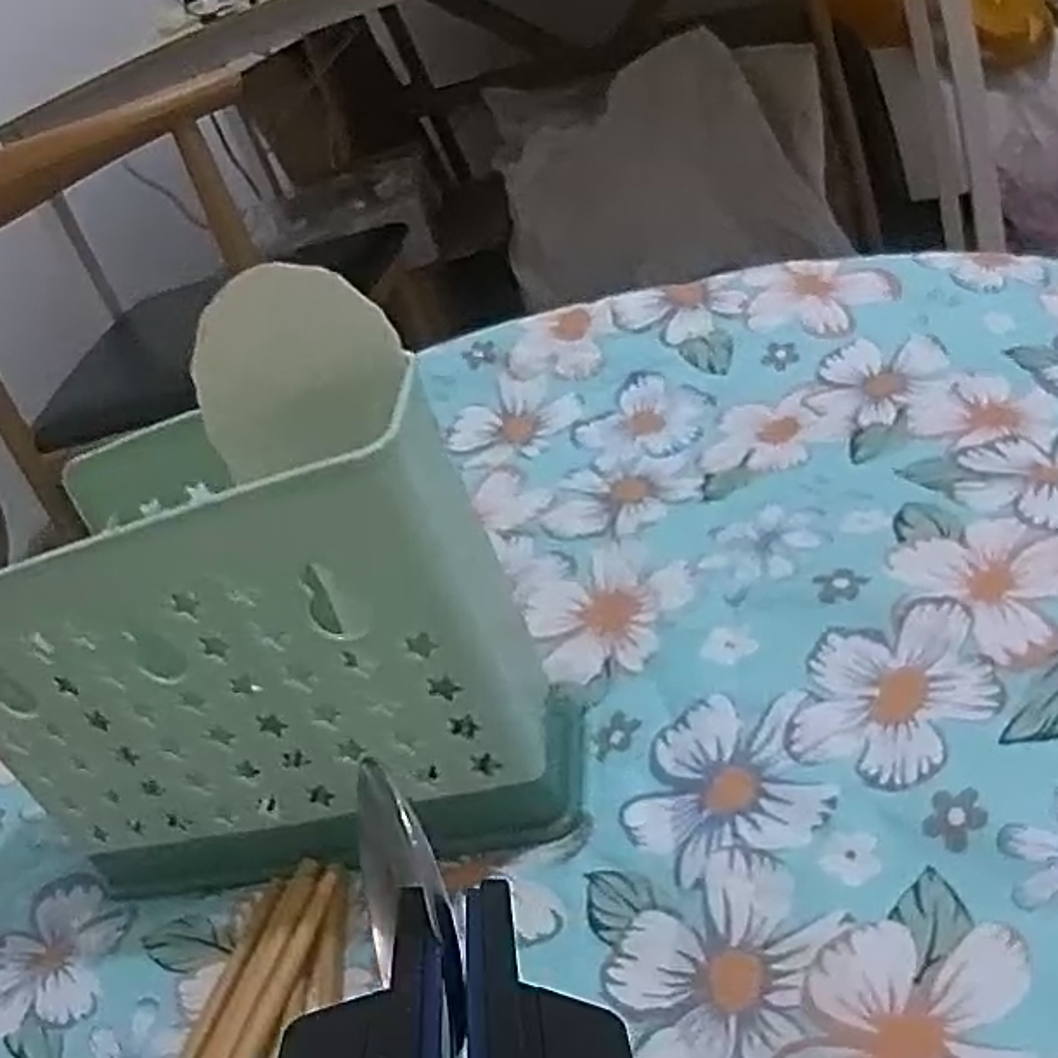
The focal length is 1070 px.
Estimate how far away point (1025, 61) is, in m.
1.416
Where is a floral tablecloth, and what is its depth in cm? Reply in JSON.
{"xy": [1046, 877], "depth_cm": 24.6}
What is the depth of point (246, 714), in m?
0.301
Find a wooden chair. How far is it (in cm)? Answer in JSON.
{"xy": [129, 373], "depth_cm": 110.8}
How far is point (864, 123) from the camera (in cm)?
153.9
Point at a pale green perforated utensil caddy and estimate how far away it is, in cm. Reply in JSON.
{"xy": [265, 634], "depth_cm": 28.0}
